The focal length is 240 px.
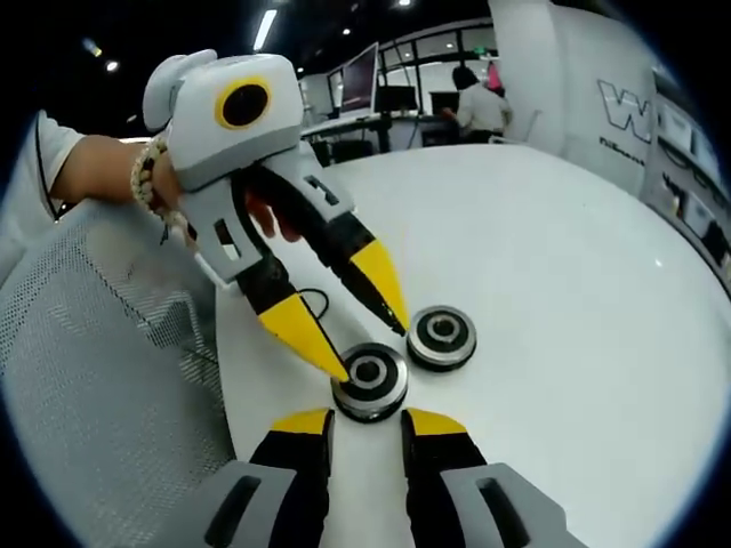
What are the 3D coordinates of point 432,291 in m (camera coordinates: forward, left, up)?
(0.186, -0.050, -0.001)

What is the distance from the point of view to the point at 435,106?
2556 millimetres

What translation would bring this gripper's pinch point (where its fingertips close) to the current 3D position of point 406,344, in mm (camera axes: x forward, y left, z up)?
(25, -20, 28)

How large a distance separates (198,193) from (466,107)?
2.124 meters

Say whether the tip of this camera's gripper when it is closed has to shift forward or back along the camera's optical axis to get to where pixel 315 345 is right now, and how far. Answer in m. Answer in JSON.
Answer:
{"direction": "back", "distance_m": 0.019}

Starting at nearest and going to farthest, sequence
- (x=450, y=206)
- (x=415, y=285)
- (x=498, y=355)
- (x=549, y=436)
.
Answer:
(x=549, y=436)
(x=498, y=355)
(x=415, y=285)
(x=450, y=206)

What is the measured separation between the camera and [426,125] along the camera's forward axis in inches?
64.33

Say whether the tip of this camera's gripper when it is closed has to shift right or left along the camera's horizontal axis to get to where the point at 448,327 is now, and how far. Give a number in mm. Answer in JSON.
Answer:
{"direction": "right", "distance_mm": 43}

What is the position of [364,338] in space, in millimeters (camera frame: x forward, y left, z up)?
(161, 2, -32)

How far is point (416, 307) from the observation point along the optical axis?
0.578ft

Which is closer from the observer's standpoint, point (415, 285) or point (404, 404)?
point (404, 404)

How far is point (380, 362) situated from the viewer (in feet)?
0.405

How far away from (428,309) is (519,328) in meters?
0.072

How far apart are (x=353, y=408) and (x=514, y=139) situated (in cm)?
238.8

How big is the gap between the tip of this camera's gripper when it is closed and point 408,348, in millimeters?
37

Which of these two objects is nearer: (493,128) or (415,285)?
(415,285)

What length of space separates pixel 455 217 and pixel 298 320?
24.1 centimetres

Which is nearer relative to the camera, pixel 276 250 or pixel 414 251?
pixel 414 251

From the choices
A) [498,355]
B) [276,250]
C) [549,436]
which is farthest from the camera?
[276,250]

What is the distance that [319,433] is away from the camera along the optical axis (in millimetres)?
82

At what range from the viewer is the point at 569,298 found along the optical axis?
0.160 m

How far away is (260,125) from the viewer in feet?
0.298

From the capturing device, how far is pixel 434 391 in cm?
12.8

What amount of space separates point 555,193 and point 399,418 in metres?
0.488

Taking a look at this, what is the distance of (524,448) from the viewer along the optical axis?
90 mm

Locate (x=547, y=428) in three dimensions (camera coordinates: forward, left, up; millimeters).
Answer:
(94, -104, -80)

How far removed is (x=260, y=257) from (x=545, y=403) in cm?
17.9
